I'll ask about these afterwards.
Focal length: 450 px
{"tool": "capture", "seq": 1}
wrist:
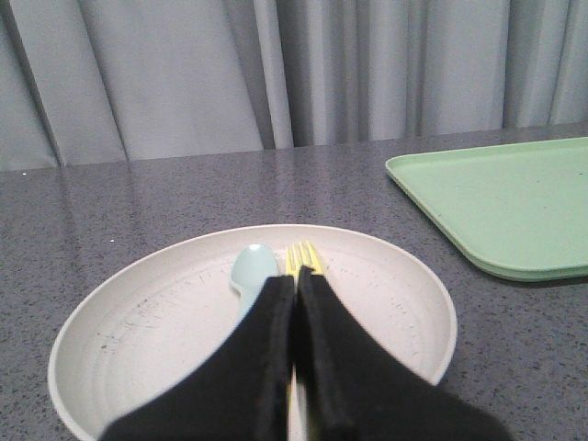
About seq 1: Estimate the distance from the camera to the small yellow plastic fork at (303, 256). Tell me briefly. Close to 314 millimeters.
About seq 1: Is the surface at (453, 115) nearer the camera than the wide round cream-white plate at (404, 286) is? No.
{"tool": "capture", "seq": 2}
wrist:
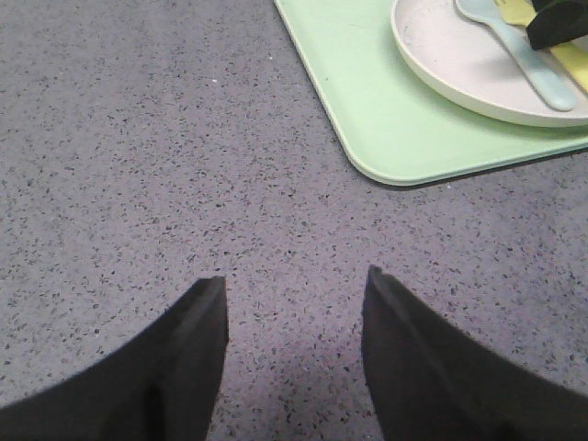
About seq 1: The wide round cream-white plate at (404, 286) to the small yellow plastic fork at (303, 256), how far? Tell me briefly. Around 75 millimeters.
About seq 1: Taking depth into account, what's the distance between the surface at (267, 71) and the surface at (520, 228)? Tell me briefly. ~376 millimeters
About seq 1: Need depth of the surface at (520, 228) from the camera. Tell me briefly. Close to 352 millimeters.
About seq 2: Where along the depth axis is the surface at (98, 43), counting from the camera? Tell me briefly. 366 millimeters or so.
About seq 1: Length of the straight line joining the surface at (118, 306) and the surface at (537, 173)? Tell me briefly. About 407 millimeters, straight-line.
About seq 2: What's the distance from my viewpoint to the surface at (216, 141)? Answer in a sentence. It's roughly 305 millimeters from the lens.
